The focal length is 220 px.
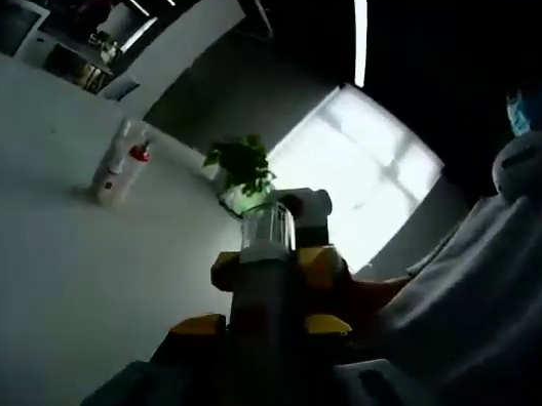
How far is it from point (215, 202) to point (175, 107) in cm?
286.4

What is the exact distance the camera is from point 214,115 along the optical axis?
2.87m

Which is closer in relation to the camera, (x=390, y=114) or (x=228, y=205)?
(x=228, y=205)

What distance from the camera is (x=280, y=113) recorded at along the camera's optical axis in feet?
8.84

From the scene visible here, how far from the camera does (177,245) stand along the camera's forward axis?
46.7cm

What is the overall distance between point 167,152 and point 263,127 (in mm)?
1906

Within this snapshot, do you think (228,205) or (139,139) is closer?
(139,139)

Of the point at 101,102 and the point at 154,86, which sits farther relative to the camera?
the point at 154,86

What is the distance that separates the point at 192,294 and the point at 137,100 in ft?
9.93

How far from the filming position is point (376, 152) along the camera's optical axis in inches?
95.45

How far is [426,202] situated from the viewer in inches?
85.35

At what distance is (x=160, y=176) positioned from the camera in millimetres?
696

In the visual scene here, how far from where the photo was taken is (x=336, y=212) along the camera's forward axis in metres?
2.44

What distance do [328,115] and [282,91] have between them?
0.71 m

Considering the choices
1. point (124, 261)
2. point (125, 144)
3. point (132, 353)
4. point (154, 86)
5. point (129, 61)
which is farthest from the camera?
point (154, 86)

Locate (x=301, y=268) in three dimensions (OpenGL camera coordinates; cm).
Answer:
(1.5, -3.2, -10.2)

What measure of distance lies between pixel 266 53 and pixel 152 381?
12.149ft

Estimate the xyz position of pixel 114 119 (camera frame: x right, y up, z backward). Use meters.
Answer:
(-0.678, 0.381, -0.722)

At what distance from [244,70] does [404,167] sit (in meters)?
2.64

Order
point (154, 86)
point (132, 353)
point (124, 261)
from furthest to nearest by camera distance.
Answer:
point (154, 86) → point (124, 261) → point (132, 353)

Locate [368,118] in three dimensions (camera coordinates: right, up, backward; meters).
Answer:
(1.273, 1.120, -2.505)

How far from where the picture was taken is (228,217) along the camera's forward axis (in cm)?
94.5

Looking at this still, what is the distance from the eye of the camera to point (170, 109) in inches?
119.17
